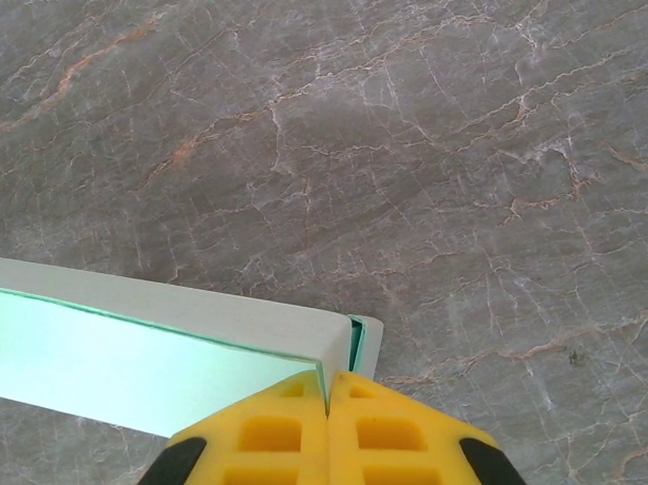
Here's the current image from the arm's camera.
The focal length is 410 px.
<question>What margin of depth does point (388, 348) have over point (136, 345)? Report lengths in centimeters. Roughly is fine.</question>
<answer>9 cm</answer>
<question>Which is the more distant of point (16, 387) and point (541, 132)?</question>
<answer>Point (541, 132)</answer>
<question>Which of point (259, 432) and point (293, 248) is at the greater distance from the camera?</question>
<answer>Point (293, 248)</answer>
<question>What's the as-the-crow-flies distance from point (541, 132) to point (136, 345)? Report lengths in centimeters. Roughly is fine.</question>
<answer>21 cm</answer>
<question>Camera-to-point (302, 205) range? Report lengths in centimeters. Roughly is fine.</question>
<answer>23 cm</answer>
<question>Between point (259, 432) and point (293, 248), how far is it? Report lengths in centimeters. Roughly is fine.</question>
<answer>16 cm</answer>
